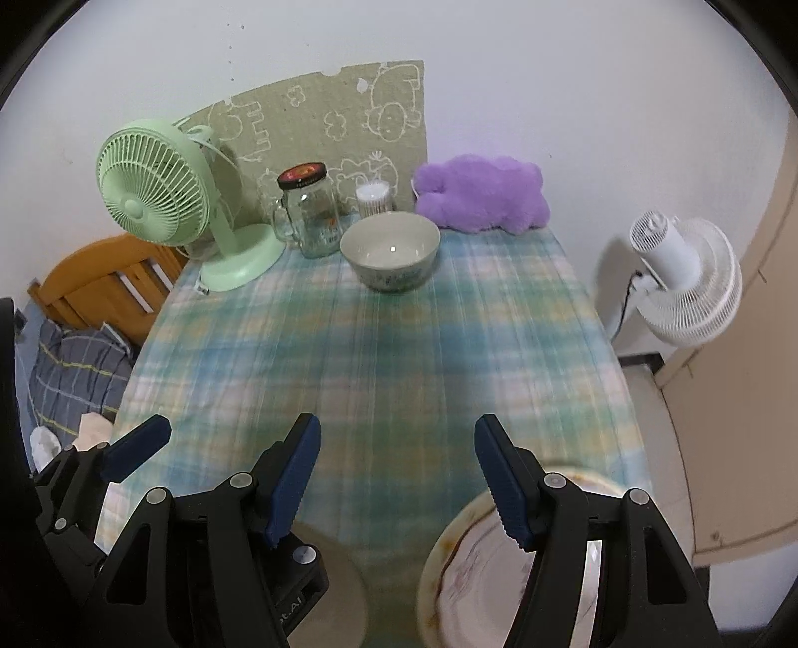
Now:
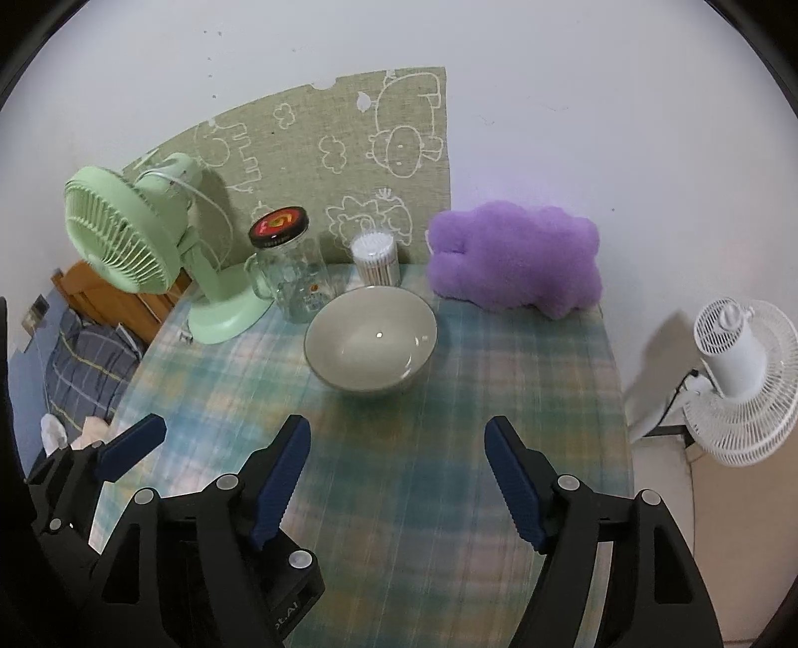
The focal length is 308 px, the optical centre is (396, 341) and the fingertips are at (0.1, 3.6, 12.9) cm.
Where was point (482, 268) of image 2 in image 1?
[459, 201]
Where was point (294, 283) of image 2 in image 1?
[312, 224]
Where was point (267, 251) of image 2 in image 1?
[293, 192]
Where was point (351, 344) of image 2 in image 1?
[371, 257]
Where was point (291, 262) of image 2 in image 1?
[310, 205]
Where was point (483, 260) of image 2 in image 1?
[459, 195]
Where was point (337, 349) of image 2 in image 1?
[362, 259]
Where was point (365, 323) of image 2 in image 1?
[382, 241]
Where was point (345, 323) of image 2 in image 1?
[366, 242]
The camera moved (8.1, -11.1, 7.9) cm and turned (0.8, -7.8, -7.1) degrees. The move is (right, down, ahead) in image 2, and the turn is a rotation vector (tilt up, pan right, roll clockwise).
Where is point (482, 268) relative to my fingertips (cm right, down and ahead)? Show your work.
In image 1: (459, 201)
Lens distortion: too large to triangulate
Estimated depth ≈ 33.8 cm
Right of the camera ≈ 9.9 cm
Down from the camera ≈ -8.3 cm
From the fingertips = (right, down, depth) - fingertips = (9.9, -8.3, 33.8) - (0.1, 3.6, 12.9) = (9.8, -11.9, 20.9) cm
Is that point where the fingertips would close? no
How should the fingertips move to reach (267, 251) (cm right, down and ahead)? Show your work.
In image 1: (293, 192)
Lens distortion: large, but it mostly cancels out here
Corrected for the turn = (293, 192) rotated by (-0.8, 7.8, 7.1) degrees = (356, 193)
Shift in x = 356 - 267 = 89 px
Pixels from centre = 356 - 396 = -40 px
Depth = (focal length * move right - pixels from centre * move ahead) / shift = (308 * 8.1 - (-40) * 7.9) / 89 = (2494.8 - (-316)) / 89 = 2810.8 / 89 = 31.6 cm
Right of the camera ≈ -14.6 cm
Down from the camera ≈ -10.2 cm
From the fingertips = (right, down, depth) - fingertips = (-14.6, -10.2, 31.6) - (0.1, 3.6, 12.9) = (-14.7, -13.8, 18.7) cm
Is that point where the fingertips would close? no
